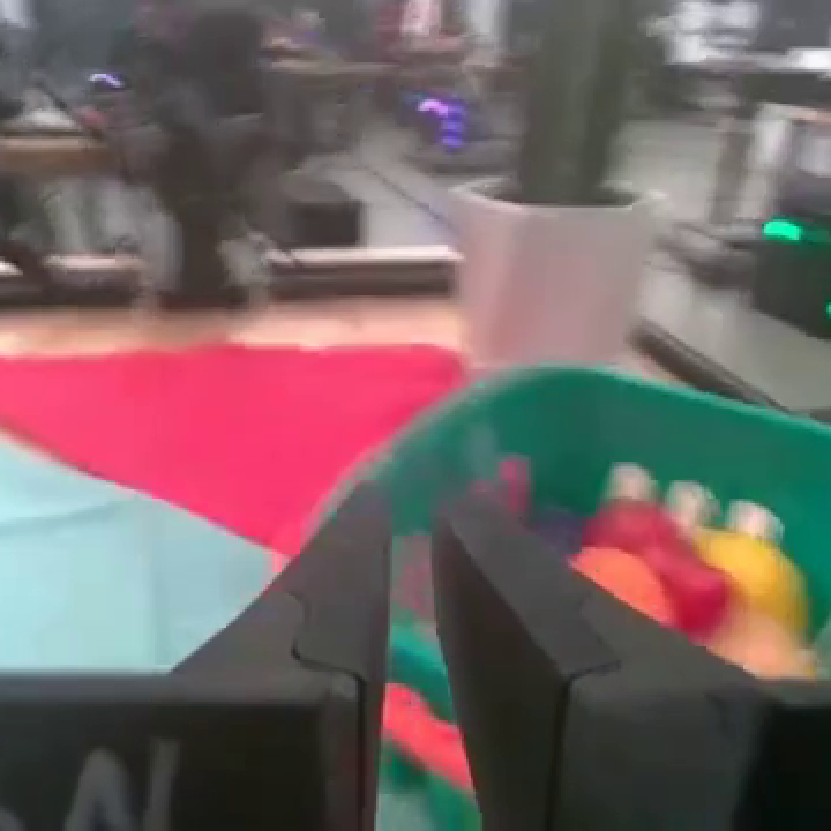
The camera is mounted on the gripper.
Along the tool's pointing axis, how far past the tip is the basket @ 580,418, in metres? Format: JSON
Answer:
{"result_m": 0.240}
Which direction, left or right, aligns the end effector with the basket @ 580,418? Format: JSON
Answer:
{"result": "right"}
